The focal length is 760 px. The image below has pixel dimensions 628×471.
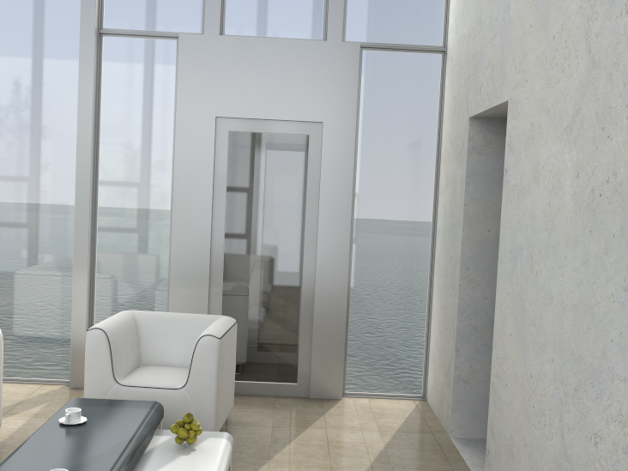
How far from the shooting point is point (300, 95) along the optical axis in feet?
18.7

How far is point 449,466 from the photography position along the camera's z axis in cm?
447

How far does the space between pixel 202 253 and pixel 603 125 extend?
3567 millimetres

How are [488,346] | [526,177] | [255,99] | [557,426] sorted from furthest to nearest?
1. [255,99]
2. [488,346]
3. [526,177]
4. [557,426]

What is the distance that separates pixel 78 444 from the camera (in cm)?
338

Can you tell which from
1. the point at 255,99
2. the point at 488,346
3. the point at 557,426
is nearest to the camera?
the point at 557,426

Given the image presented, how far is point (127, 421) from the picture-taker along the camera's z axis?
3.75 meters

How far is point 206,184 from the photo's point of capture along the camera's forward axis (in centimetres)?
571

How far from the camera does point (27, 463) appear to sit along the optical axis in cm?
313

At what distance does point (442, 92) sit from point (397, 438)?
2.61 m

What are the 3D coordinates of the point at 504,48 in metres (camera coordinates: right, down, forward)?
(1.03, -1.01, 4.13)

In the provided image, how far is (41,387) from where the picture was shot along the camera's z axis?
575 cm

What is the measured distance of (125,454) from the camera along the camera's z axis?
332 cm

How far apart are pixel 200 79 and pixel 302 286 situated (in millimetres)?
1732

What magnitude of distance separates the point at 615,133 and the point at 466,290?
8.00 ft

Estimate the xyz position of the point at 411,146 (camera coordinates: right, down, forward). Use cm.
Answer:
(75, -68, 584)

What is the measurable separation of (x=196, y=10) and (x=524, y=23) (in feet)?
9.26

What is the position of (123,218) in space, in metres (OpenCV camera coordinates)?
(-1.46, -0.13, 5.82)

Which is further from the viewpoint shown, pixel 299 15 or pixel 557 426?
pixel 299 15

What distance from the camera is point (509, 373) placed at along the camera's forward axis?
3758 millimetres

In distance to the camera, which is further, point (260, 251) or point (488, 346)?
point (260, 251)

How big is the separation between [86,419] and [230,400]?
138cm

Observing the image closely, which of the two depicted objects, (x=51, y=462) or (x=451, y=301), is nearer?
(x=51, y=462)
